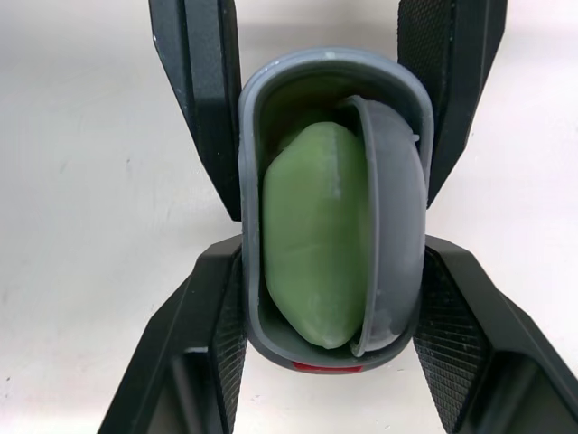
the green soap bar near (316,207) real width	0.8 inches.
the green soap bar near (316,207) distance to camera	2.5 inches.
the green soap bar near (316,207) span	1.7 inches.
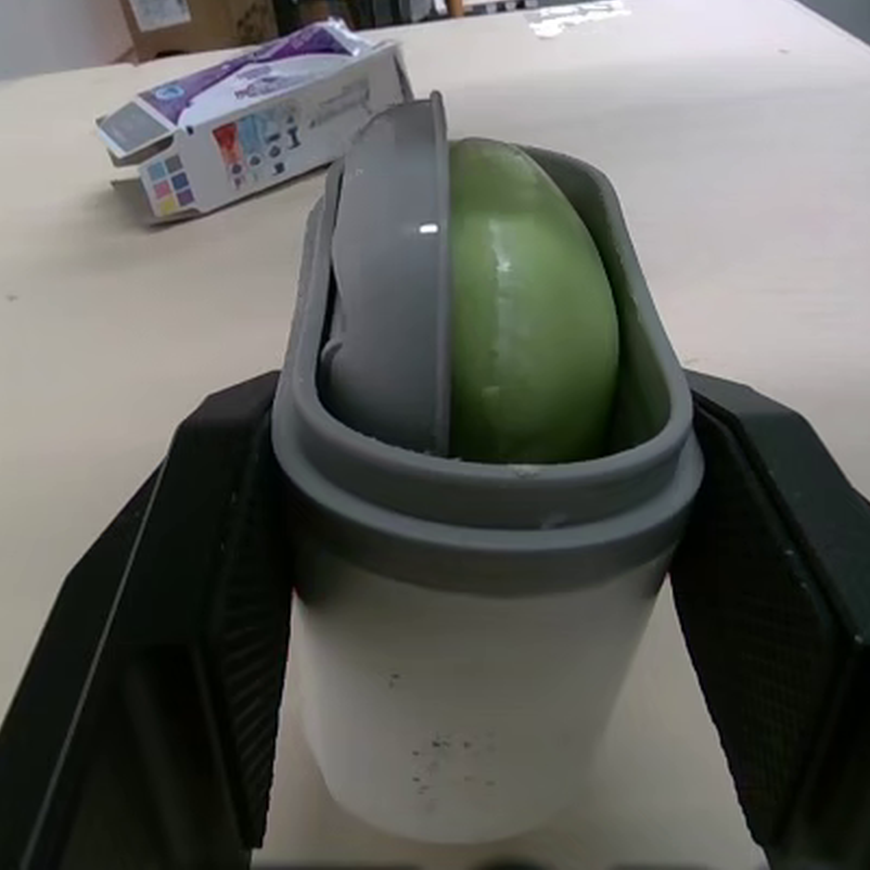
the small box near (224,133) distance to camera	12.4 inches.
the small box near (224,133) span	4.5 inches.
